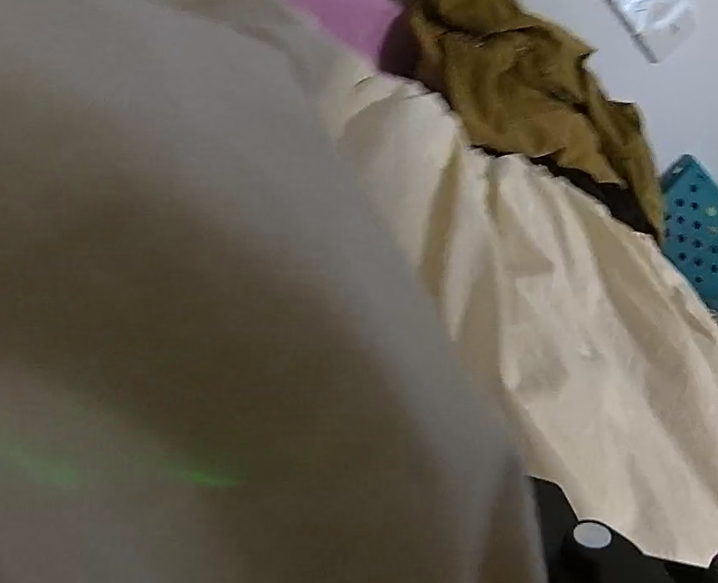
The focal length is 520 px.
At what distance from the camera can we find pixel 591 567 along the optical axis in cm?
6.7

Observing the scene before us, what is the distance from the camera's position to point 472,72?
0.372 metres

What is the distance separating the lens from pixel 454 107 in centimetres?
36.1

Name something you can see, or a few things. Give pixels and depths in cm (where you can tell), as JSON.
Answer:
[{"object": "large cream garment", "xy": [591, 304]}, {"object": "blue perforated basket", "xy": [706, 228], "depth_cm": 78.1}]

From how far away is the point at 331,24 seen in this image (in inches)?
13.81

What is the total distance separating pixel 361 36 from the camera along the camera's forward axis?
37.4 centimetres

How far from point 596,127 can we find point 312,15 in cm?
27.4

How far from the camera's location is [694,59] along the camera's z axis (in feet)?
1.854

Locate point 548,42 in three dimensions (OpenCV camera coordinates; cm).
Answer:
(16.2, -21.5, 38.6)

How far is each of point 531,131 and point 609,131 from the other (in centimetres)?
11.1

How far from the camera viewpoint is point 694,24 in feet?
1.644

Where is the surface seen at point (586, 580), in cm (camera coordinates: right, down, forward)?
(3.6, 4.5, 6.7)

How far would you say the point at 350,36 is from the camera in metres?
0.367
